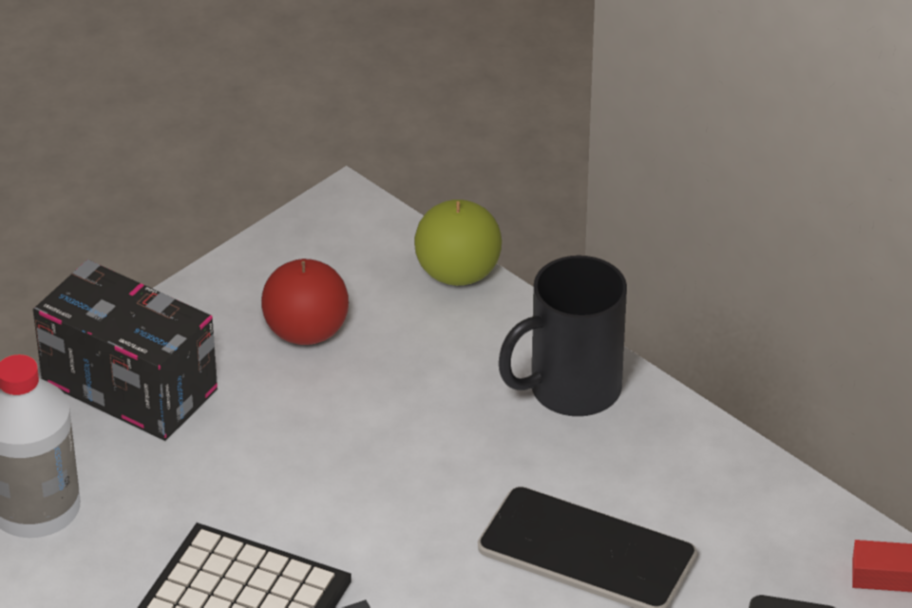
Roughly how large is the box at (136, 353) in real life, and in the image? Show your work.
True size ≈ 15.8 cm
Opposite edges: (36, 306), (215, 391)
Size in the image = √((215 - 36)² + (391 - 306)²) = 198 px
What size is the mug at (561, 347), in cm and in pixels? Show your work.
True size ≈ 12.4 cm
Opposite edges: (558, 412), (566, 257)
Size in the image = √((566 - 558)² + (412 - 257)²) = 155 px
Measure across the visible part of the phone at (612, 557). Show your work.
True size ≈ 15.5 cm
Opposite edges: (493, 516), (682, 582)
Size in the image = √((682 - 493)² + (582 - 516)²) = 200 px
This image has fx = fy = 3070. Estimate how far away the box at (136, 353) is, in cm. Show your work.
Depth = focal length · true size / size in the image = 3070 · 15.8 / 198 = 245.0 cm
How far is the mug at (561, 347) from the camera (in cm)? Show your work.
Depth = focal length · true size / size in the image = 3070 · 12.4 / 155 = 245.6 cm
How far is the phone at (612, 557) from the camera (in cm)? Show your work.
Depth = focal length · true size / size in the image = 3070 · 15.5 / 200 = 237.9 cm
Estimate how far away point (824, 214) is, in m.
2.760
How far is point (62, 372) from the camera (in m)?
2.438
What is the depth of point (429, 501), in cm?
236.7
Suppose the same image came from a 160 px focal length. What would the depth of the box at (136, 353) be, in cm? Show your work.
Depth = focal length · true size / size in the image = 160 · 15.8 / 198 = 12.8 cm
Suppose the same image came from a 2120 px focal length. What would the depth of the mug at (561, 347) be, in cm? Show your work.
Depth = focal length · true size / size in the image = 2120 · 12.4 / 155 = 169.6 cm
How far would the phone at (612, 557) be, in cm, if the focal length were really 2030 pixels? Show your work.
Depth = focal length · true size / size in the image = 2030 · 15.5 / 200 = 157.3 cm
